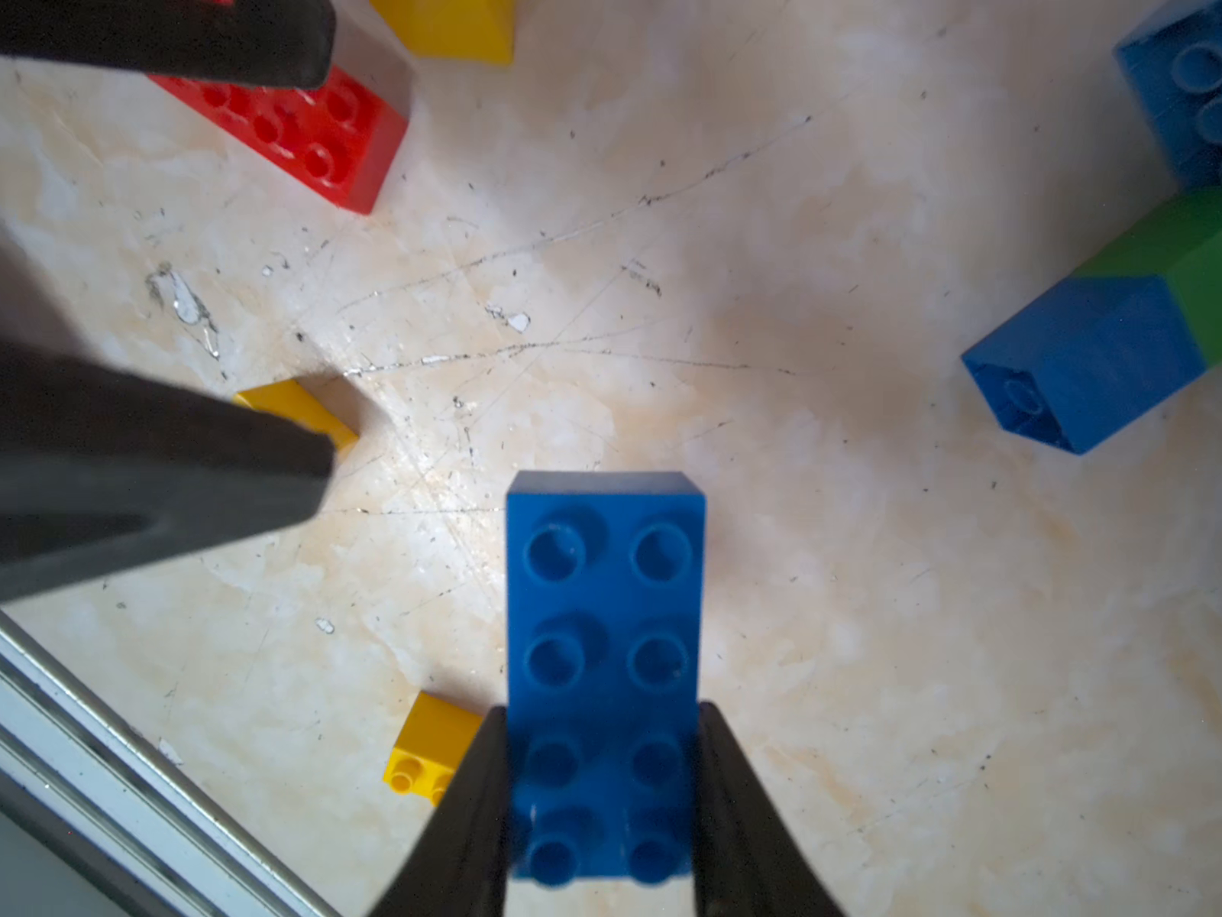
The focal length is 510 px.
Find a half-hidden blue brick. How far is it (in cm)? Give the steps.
Pixel: (602, 533)
Endpoints: (509, 678), (696, 680)
Size in pixels = √((696 − 509)² + (680 − 678)²) = 187 px
True size ≈ 3.0 cm
Distance from the camera = focal length × true size / size in pixels = 510 × 3.0 / 187 = 8.2 cm
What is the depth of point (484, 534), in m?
0.199
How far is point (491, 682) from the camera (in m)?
0.216
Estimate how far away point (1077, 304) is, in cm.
15.4
